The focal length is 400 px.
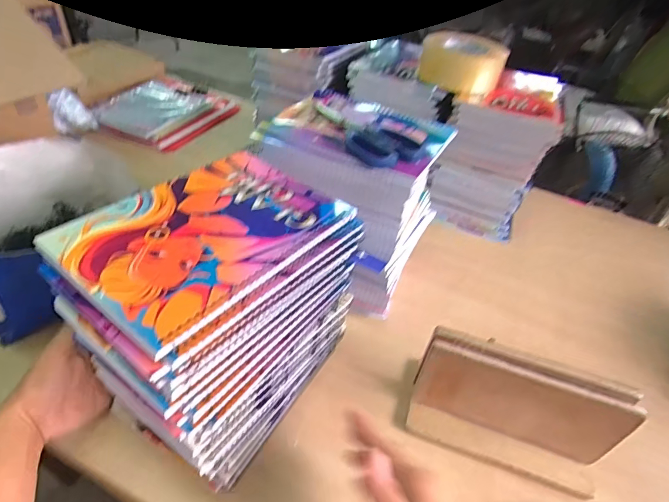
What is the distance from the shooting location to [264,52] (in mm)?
728

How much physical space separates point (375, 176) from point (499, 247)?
0.409 metres

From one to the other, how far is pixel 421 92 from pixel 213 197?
0.432m

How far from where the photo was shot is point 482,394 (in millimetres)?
429

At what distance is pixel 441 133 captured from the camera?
0.486 metres

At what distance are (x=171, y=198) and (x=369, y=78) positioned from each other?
45.9 cm

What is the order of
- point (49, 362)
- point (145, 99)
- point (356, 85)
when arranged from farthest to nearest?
point (145, 99) > point (356, 85) > point (49, 362)

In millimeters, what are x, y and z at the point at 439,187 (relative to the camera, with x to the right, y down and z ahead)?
(190, -114, 726)

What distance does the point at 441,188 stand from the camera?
2.383 ft

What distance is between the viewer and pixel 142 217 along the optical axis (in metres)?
0.317

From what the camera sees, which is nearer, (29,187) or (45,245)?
(45,245)

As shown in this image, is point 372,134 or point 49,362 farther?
point 372,134

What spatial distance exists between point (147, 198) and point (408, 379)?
351 millimetres

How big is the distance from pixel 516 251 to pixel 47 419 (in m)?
0.710

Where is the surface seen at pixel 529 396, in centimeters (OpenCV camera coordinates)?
(19.6, 14.7, 40.4)

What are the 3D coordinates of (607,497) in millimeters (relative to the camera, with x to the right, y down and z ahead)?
(277, 250, 407)

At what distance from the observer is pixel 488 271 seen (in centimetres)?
68.6

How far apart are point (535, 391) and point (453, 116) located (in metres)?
0.416

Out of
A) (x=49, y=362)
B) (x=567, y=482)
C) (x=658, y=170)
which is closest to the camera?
(x=49, y=362)

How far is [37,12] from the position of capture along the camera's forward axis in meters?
1.163

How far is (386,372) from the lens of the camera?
0.496 metres

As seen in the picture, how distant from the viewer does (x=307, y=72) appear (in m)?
0.697

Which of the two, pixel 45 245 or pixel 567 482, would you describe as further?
pixel 567 482
